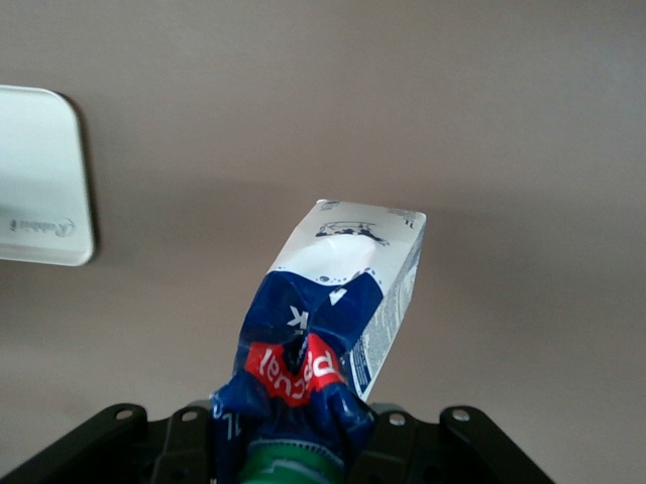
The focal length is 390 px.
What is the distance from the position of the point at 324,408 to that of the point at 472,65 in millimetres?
410

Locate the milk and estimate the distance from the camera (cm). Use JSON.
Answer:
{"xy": [333, 313], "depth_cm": 15.9}

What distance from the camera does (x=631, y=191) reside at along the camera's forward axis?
1.467ft

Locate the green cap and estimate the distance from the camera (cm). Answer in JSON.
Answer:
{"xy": [293, 469], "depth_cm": 10.5}

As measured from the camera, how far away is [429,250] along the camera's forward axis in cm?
48.9

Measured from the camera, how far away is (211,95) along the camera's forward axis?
44.0 centimetres

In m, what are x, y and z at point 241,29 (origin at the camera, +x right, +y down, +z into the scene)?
(-0.090, -0.229, 0.414)

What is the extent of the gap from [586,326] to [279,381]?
530 mm

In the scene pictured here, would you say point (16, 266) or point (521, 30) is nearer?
point (521, 30)

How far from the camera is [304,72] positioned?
1.395 ft

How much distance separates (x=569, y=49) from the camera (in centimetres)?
40.1

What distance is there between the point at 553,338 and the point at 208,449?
1.798ft

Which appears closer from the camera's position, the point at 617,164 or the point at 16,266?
the point at 617,164

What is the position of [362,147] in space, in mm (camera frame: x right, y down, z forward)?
(43, -111, 450)

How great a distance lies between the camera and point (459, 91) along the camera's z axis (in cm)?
42.2

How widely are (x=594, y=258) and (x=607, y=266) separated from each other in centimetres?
2.1

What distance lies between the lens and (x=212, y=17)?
41.2cm

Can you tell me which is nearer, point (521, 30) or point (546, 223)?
point (521, 30)

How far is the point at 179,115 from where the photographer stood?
450mm
